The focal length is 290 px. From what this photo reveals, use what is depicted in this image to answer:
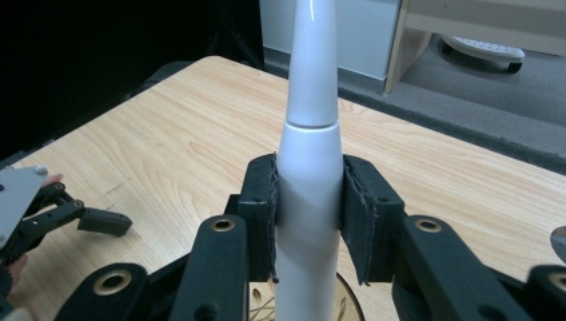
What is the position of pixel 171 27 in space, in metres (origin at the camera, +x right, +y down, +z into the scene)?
(-0.529, -0.632, 1.375)

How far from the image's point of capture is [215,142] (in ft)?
1.179

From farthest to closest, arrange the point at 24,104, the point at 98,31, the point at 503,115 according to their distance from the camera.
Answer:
the point at 503,115 > the point at 98,31 > the point at 24,104

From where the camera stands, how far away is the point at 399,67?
4.495ft

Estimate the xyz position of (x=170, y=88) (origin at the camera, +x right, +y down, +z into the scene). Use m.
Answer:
(-0.177, -0.112, 0.456)

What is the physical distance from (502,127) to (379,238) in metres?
1.410

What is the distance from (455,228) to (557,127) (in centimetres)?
130.9

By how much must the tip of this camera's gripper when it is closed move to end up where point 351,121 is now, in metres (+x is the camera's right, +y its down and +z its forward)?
(0.080, -0.057, 0.259)

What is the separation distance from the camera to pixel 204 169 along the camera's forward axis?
0.329m

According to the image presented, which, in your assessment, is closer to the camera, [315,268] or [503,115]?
[315,268]

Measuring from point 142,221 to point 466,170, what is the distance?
33.7cm

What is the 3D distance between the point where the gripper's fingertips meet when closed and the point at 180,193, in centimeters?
22.8

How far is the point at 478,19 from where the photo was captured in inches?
40.03

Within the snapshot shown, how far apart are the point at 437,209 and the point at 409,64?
1.425 metres

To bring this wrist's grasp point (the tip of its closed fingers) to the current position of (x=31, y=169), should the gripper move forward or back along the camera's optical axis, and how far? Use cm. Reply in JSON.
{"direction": "forward", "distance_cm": 6.9}

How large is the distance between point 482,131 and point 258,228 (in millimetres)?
1368

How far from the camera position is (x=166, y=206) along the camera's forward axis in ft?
0.972

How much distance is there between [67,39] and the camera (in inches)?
42.01

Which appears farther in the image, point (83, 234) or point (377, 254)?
point (83, 234)

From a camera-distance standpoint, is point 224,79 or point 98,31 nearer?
point 224,79

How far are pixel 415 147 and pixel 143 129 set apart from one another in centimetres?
34.6

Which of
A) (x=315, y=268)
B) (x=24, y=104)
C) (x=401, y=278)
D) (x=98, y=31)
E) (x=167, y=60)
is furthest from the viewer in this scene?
(x=167, y=60)

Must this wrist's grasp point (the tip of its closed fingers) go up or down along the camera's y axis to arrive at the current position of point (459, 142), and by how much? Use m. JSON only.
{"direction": "up", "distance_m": 0.027}

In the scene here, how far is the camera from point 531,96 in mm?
1290

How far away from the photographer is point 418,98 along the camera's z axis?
1.348 metres

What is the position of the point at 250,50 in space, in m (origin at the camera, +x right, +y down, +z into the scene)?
(-0.153, -0.522, 1.376)

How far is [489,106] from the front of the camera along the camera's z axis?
1.268 meters
